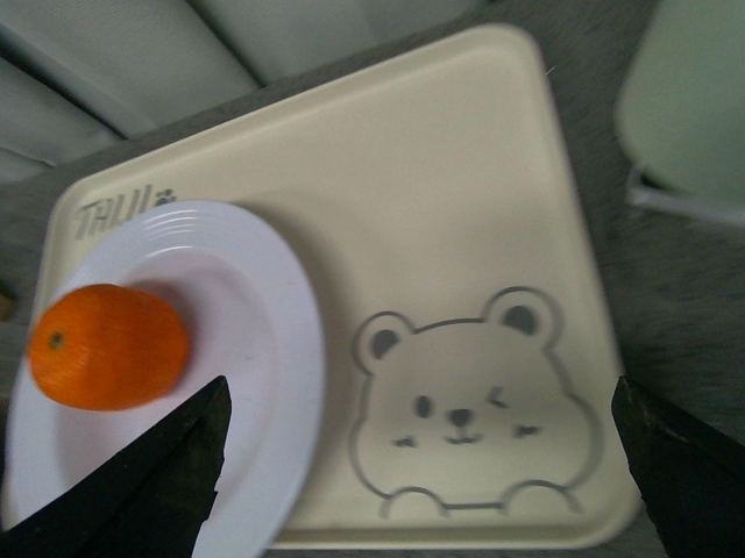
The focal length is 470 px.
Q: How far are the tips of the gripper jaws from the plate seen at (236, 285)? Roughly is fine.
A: 21cm
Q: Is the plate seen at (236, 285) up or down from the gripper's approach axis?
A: down
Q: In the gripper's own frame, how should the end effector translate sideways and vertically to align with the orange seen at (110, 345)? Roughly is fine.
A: left by 14cm and down by 7cm
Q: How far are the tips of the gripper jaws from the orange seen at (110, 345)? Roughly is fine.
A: 19cm
